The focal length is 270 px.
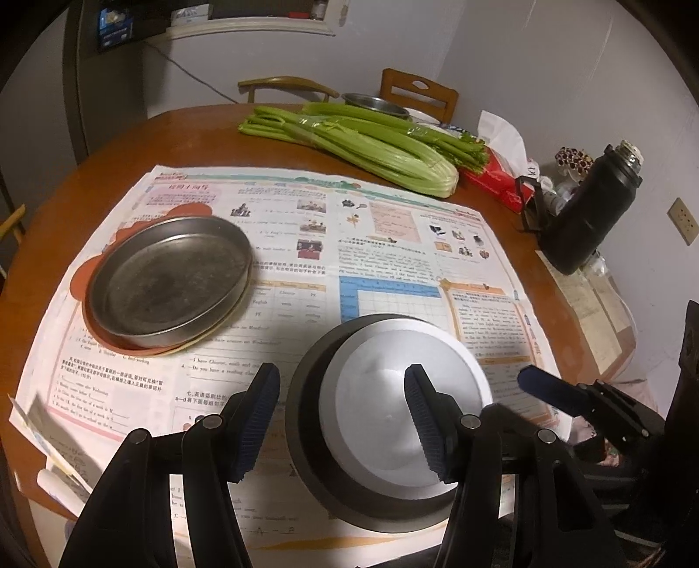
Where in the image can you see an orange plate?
(109, 336)

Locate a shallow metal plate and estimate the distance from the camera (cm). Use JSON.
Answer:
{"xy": [171, 279], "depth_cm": 18.5}

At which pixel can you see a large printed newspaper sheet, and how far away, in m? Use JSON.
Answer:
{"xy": [393, 244], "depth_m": 0.299}

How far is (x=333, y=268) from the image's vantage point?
258mm

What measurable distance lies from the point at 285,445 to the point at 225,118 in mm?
625

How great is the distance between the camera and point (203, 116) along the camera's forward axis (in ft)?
1.497

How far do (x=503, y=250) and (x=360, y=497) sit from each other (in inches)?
15.39

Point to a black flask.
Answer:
(593,206)

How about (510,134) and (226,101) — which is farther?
(226,101)

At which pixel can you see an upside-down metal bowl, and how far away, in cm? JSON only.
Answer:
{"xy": [307, 424], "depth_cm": 13.0}

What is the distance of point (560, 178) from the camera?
0.588 m

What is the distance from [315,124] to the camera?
369 millimetres

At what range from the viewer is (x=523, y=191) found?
1.362ft

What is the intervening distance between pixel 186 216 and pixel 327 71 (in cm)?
129.5

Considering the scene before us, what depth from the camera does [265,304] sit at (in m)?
0.218

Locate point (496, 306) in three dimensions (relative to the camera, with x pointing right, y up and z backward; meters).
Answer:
(0.180, -0.008, -0.284)

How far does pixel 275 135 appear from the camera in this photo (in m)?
0.407

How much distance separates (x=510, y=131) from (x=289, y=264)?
533 mm

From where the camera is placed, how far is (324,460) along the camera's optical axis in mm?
119

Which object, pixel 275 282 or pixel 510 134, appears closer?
pixel 275 282

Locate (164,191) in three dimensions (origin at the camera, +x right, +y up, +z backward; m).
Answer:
(-0.238, 0.143, -0.278)

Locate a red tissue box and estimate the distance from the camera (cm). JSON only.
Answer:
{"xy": [498, 181], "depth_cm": 44.2}

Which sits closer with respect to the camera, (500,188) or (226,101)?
(500,188)
